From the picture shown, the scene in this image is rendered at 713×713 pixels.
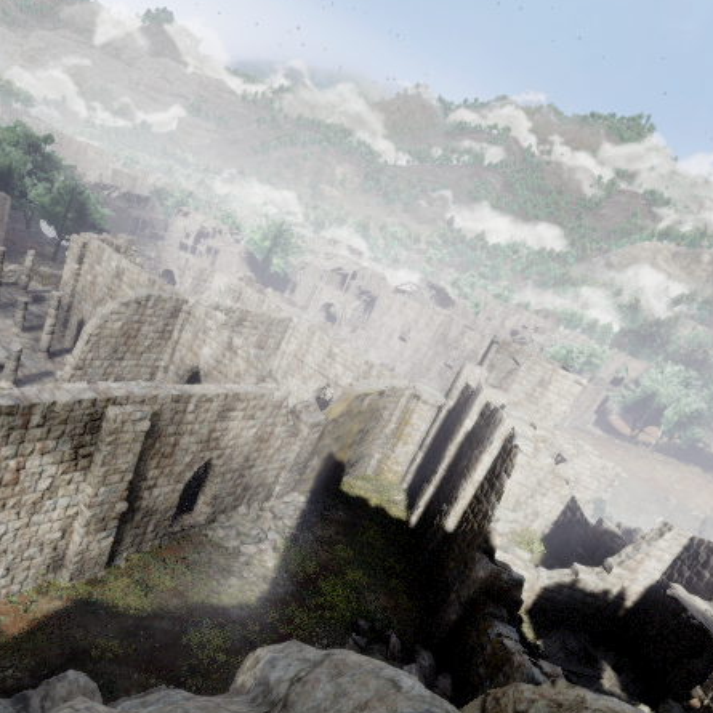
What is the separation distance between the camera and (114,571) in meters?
16.1

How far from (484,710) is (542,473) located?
25937 mm

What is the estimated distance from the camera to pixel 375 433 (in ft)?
98.7

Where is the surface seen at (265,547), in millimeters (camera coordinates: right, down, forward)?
(-3728, 7801, 19876)

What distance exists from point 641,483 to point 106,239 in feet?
202

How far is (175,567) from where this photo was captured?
1723 cm

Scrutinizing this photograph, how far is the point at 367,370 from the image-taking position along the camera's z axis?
32.3 meters

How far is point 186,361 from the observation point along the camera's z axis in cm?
2684

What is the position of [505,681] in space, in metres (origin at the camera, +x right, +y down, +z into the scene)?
(3.98, 8.75, 13.16)

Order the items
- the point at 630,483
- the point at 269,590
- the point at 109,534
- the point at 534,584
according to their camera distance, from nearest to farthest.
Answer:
the point at 109,534 < the point at 269,590 < the point at 534,584 < the point at 630,483

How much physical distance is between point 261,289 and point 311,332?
13509 millimetres

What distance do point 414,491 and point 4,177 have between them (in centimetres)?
5502

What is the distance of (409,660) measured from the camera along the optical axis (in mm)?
15985

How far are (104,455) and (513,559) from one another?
17915 mm

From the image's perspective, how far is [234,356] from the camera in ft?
82.8

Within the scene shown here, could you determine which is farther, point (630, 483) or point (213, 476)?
point (630, 483)

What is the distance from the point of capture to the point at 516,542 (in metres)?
30.2

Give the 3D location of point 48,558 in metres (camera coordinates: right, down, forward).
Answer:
(-9.21, 6.06, 14.15)

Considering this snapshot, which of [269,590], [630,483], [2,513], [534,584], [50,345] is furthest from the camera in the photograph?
[630,483]

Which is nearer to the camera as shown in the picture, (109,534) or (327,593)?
(109,534)

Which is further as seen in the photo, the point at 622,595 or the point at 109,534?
the point at 622,595

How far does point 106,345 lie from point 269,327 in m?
11.5

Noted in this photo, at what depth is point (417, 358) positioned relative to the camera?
7325 centimetres
